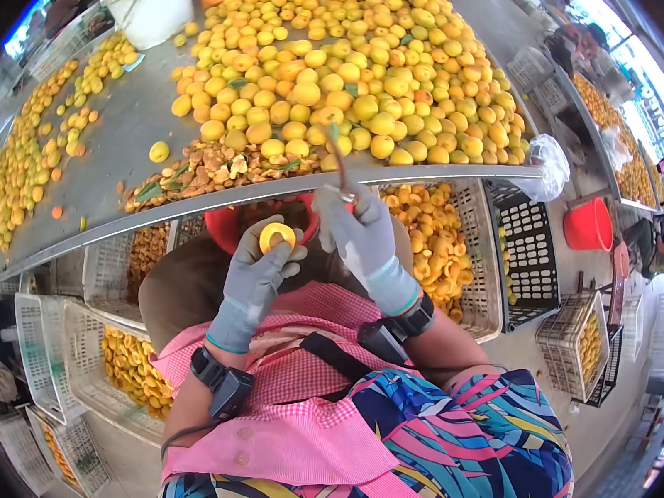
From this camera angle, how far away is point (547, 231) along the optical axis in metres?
0.68

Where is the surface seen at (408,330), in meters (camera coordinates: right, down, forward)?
(0.087, 0.092, 0.273)

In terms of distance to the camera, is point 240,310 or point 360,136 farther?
point 360,136

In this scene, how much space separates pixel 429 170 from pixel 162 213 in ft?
1.59

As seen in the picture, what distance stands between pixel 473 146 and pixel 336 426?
20.88 inches

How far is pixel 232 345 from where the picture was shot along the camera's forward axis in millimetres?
266

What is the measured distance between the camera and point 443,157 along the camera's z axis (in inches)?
17.76

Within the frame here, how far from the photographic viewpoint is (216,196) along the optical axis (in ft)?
1.27

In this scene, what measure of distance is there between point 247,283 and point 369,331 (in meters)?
0.15

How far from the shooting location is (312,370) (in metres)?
0.30

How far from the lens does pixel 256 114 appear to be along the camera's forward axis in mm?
420

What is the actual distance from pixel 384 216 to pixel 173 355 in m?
0.39

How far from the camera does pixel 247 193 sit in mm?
391

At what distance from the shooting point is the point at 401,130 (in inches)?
17.84

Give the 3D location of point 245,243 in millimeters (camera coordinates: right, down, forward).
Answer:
(-110, -8, 313)

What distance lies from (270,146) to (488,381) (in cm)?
49.2

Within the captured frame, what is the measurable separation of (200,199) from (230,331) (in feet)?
0.78

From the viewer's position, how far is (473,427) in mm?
167

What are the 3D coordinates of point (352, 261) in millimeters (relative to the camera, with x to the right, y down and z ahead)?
(19, 12, 245)
